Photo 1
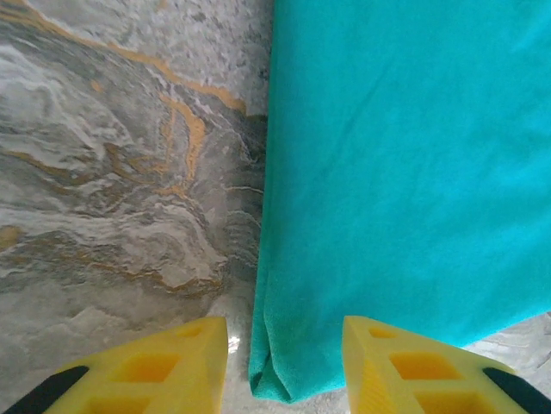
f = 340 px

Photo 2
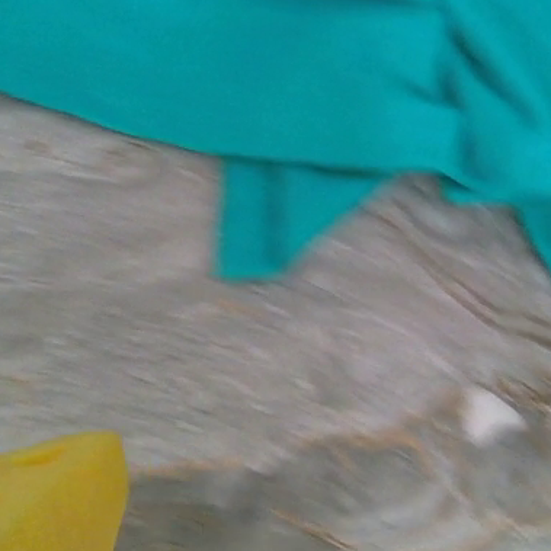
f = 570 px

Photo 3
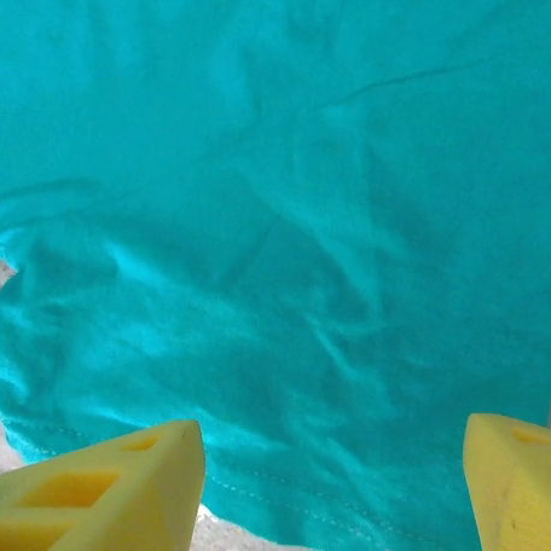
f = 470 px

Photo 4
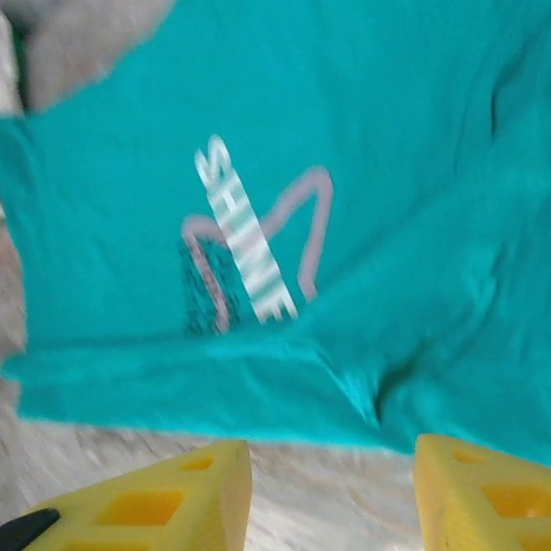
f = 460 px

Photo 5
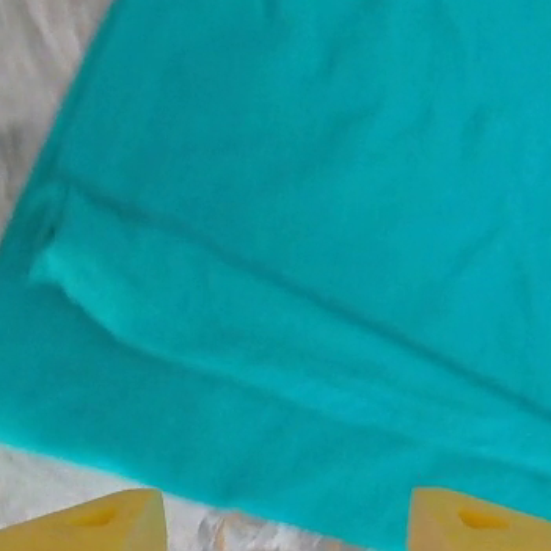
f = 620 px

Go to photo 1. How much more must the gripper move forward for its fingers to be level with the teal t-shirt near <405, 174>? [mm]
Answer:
36 mm
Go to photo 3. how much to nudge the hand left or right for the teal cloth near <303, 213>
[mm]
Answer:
left: 8 mm
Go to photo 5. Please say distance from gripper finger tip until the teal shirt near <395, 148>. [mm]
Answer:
182 mm
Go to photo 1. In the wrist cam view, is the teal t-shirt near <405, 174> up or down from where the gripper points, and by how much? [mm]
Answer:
up: 34 mm
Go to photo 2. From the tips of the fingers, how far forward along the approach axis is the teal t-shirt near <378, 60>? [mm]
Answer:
153 mm
